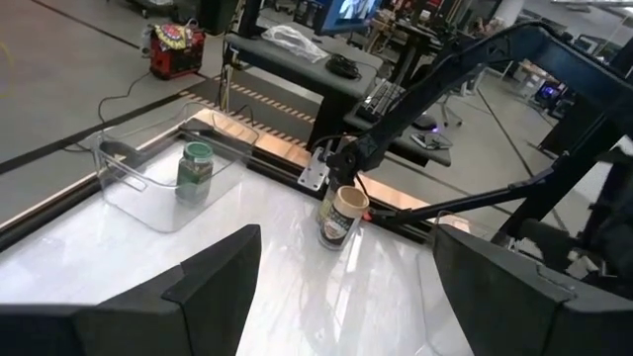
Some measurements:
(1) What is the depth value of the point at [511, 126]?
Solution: 4.65 m
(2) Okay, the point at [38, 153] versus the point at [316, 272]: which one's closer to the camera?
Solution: The point at [316, 272]
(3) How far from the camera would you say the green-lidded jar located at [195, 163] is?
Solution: 0.51 m
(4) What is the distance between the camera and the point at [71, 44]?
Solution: 2.88 m
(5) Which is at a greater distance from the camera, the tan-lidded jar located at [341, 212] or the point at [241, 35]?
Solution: The point at [241, 35]
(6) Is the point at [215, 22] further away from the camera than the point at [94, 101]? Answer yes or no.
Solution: Yes
